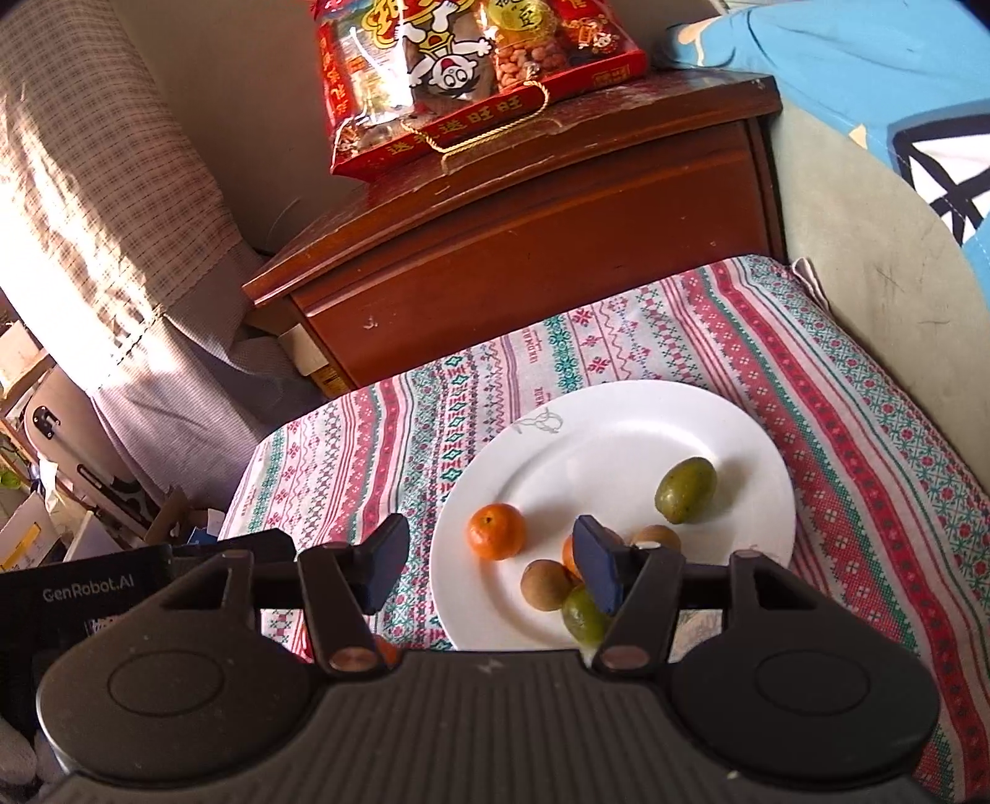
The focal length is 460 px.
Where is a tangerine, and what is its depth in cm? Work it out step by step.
Location: (497, 530)
Edges: (467, 541), (526, 523)
Apparent size = √((526 - 467)² + (541 - 523)²) = 62 px
Real size ≈ 3.5 cm
Distance from the camera = focal length · real size / apparent size = 460 · 3.5 / 62 = 26.0 cm
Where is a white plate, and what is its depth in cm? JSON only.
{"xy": [619, 446], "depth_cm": 27.5}
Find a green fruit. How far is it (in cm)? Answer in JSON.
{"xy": [685, 490], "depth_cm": 21.0}
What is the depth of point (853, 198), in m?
0.195
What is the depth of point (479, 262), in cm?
36.8
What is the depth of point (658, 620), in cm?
6.5
